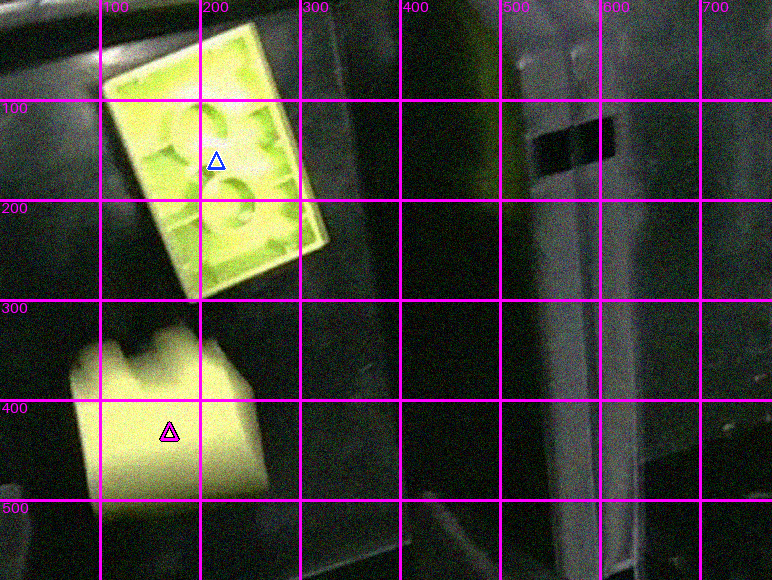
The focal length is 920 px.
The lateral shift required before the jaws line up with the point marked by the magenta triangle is 9 mm to the left.
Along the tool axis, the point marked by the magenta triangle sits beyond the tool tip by 20 mm.
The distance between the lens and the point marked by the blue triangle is 185 mm.
